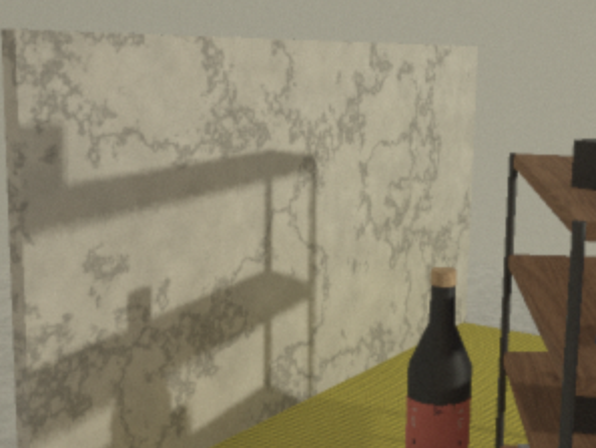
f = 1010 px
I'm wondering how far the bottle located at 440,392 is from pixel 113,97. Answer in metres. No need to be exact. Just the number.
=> 0.5
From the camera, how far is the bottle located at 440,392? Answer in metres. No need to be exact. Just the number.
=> 1.2
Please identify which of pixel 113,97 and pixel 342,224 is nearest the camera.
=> pixel 113,97
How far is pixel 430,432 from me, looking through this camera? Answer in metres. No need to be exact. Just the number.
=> 1.2
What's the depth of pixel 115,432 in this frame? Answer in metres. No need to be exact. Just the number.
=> 1.3
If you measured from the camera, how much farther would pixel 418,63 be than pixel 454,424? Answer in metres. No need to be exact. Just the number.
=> 0.6
